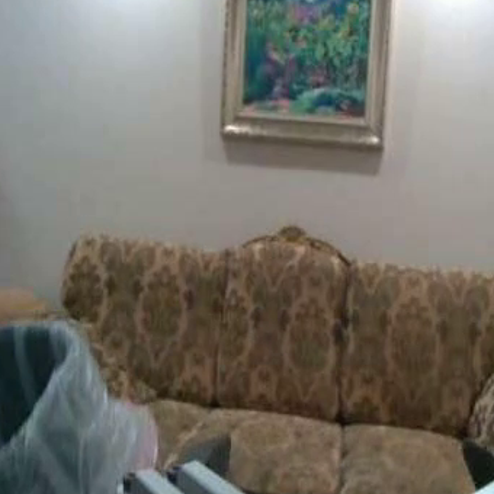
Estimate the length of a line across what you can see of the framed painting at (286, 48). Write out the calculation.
Actual size ≈ 80.2 cm
Opposite edges: (224, 45), (388, 54)
Size in pixels = √((388 − 224)² + (54 − 45)²) = 164 px
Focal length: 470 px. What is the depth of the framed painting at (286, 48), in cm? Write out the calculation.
Distance from the camera = focal length × actual size ÷ size in pixels = 470 × 80.2 ÷ 164 = 229.8 cm
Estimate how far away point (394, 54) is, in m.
2.275
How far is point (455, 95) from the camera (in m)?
2.263
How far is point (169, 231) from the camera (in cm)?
242.2
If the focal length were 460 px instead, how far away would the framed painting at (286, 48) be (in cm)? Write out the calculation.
Distance from the camera = focal length × actual size ÷ size in pixels = 460 × 80.2 ÷ 164 = 225.0 cm
